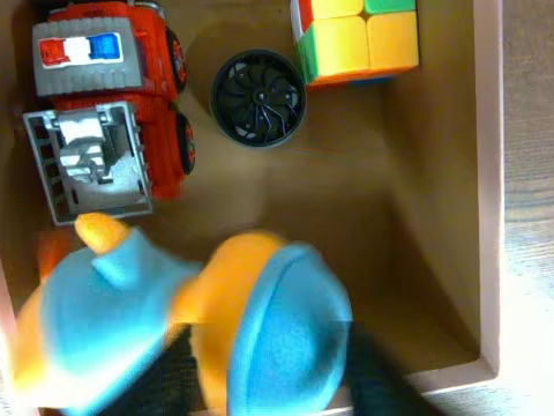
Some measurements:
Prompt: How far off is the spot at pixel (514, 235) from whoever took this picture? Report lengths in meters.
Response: 0.257 m

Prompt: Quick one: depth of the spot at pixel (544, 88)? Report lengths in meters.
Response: 0.243 m

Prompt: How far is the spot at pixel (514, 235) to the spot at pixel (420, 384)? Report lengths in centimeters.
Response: 15.6 cm

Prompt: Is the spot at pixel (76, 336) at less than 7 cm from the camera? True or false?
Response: false

